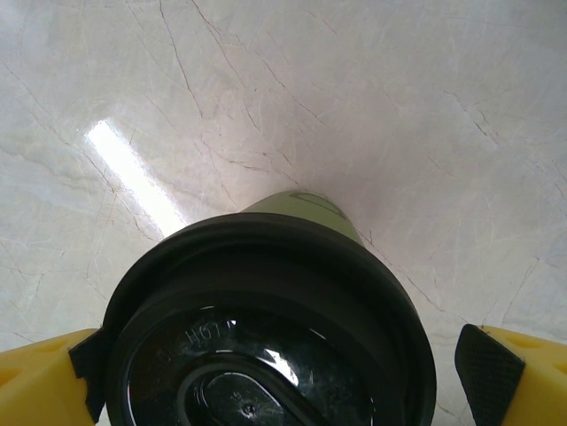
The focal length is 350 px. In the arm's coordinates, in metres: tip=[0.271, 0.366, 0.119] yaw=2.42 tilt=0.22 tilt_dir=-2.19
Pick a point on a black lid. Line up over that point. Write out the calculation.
Black lid: pixel (267, 337)
Spot straight below the gripper: (284, 345)
Error right in the picture ≈ -0.003 m
Error up in the picture ≈ 0.013 m
Picture right, in the arm's axes = (cos(yaw), sin(yaw)) = (cos(2.42), sin(2.42)) = (-0.751, 0.661)
Picture up, in the arm's axes = (-sin(yaw), cos(yaw)) = (-0.661, -0.751)
Move = error right × picture right + error up × picture up = -0.003 × (-0.751, 0.661) + 0.013 × (-0.661, -0.751) = (-0.006, -0.012) m
Goal = tip + move = (0.271, 0.366) + (-0.006, -0.012) = (0.265, 0.354) m
Distance to move = √((-0.006)² + (-0.012)²) = 0.013 m
Lined up to begin with (within 0.02 m)? 0.013 < 0.02, so yes
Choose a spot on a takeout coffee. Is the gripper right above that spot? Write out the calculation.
Takeout coffee: pixel (267, 294)
Spot straight below the gripper: (284, 345)
Error right in the picture ≈ -0.003 m
Error up in the picture ≈ 0.024 m
Picture right, in the arm's axes = (cos(yaw), sin(yaw)) = (cos(2.42), sin(2.42)) = (-0.751, 0.661)
Picture up, in the arm's axes = (-sin(yaw), cos(yaw)) = (-0.661, -0.751)
Move = error right × picture right + error up × picture up = -0.003 × (-0.751, 0.661) + 0.024 × (-0.661, -0.751) = (-0.014, -0.020) m
Goal = tip + move = (0.271, 0.366) + (-0.014, -0.020) = (0.257, 0.346) m
Distance to move = √((-0.014)² + (-0.020)²) = 0.024 m
Lined up (within 0.02 m)? 0.024 ≥ 0.02, so no
